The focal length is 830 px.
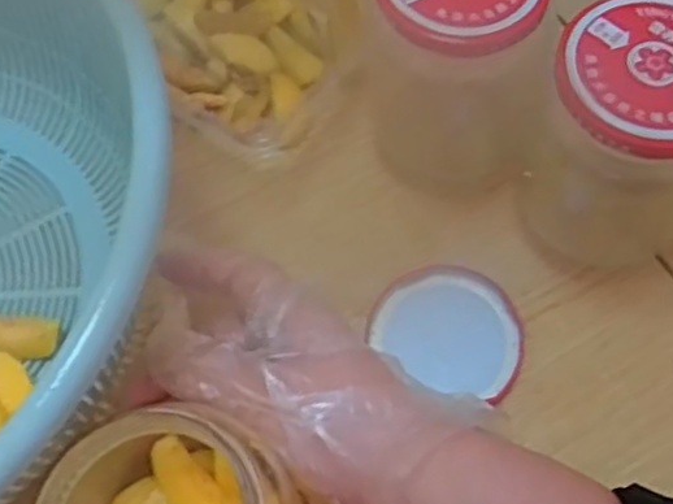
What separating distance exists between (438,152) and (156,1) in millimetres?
183

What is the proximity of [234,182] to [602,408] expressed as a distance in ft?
0.695

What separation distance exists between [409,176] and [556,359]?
11.8 cm

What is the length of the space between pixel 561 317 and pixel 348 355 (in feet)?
0.419

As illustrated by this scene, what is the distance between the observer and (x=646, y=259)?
0.393 meters

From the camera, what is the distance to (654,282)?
1.293 ft

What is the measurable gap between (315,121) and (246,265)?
0.390 feet

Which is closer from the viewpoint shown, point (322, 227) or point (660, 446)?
point (660, 446)

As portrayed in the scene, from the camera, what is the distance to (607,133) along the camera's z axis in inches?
11.61

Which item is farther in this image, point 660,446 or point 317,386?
point 660,446

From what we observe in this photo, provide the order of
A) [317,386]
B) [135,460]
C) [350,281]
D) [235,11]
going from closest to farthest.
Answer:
[317,386], [135,460], [350,281], [235,11]

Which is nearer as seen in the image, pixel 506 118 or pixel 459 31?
pixel 459 31

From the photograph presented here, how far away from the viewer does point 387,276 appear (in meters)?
0.401

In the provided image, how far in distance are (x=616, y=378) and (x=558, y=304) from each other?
0.140 feet

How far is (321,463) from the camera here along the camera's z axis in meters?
0.293

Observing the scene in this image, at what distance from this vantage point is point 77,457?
268 millimetres

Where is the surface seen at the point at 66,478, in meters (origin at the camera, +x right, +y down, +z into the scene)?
(-0.082, 0.069, 0.265)

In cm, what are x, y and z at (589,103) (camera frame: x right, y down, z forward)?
(9.3, -5.5, 29.8)

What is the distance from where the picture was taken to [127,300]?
0.924 ft

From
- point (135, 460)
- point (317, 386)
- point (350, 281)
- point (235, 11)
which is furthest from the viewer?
point (235, 11)

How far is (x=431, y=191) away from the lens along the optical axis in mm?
421

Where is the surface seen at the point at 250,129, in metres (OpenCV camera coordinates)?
(-0.045, -0.064, 0.435)

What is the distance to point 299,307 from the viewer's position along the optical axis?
1.075 feet
